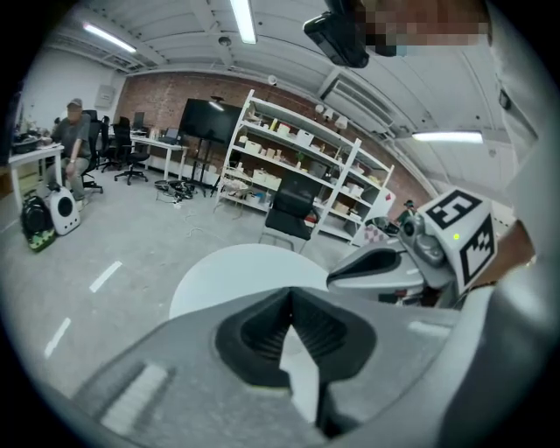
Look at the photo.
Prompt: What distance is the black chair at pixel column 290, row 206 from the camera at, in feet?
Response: 5.0 ft

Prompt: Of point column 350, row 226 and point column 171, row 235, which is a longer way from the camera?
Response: Point column 350, row 226

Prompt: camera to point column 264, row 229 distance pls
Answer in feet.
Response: 6.0 ft

